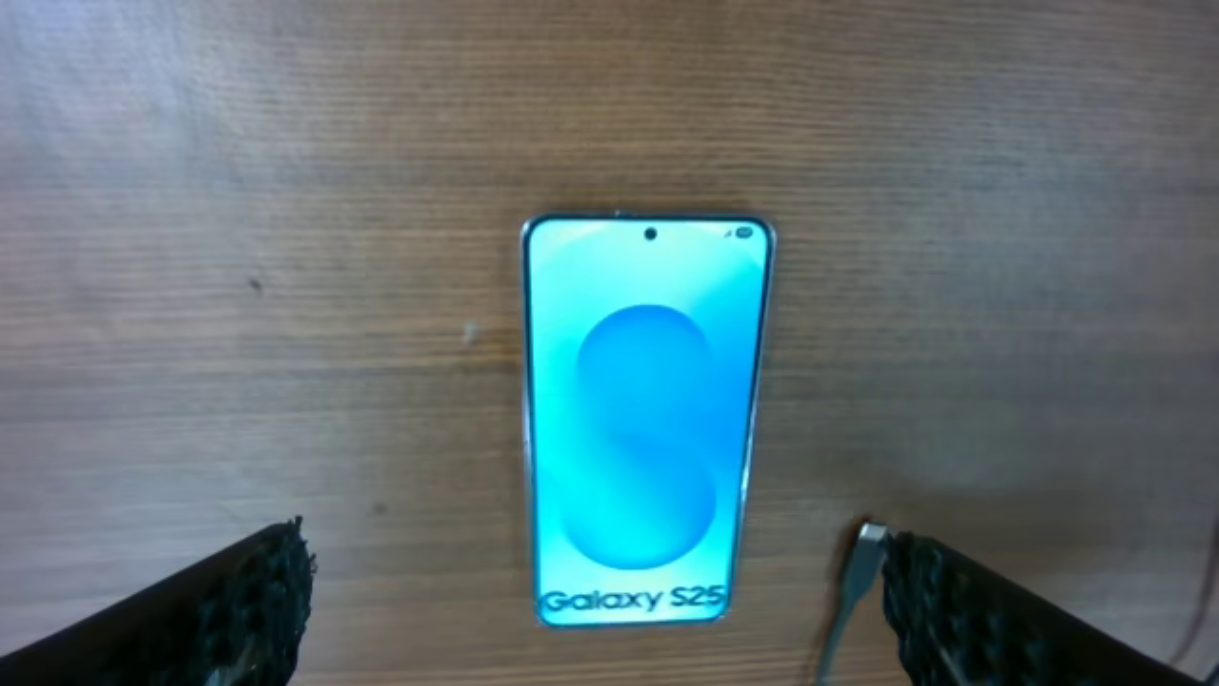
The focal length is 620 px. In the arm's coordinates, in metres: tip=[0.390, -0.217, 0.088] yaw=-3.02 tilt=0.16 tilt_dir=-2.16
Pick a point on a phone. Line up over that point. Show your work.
Phone: pixel (644, 284)
Going straight down, the gripper lands at: (575, 355)
Error right in the picture ~ 0.020 m
Error up in the picture ~ 0.022 m
Picture right, in the arm's axes = (cos(yaw), sin(yaw)) = (cos(-3.02), sin(-3.02)) = (-0.993, -0.121)
Picture up, in the arm's axes = (-sin(yaw), cos(yaw)) = (0.121, -0.993)
Move = error right * picture right + error up * picture up = 0.020 * (-0.993, -0.121) + 0.022 * (0.121, -0.993) = (-0.017, -0.024) m
New position = tip + move = (0.390, -0.217) + (-0.017, -0.024) = (0.373, -0.241) m
Distance to move = sqrt((-0.017)**2 + (-0.024)**2) = 0.029 m
Lined up before moving (within 0.02 m)? 0.029 >= 0.02, so no
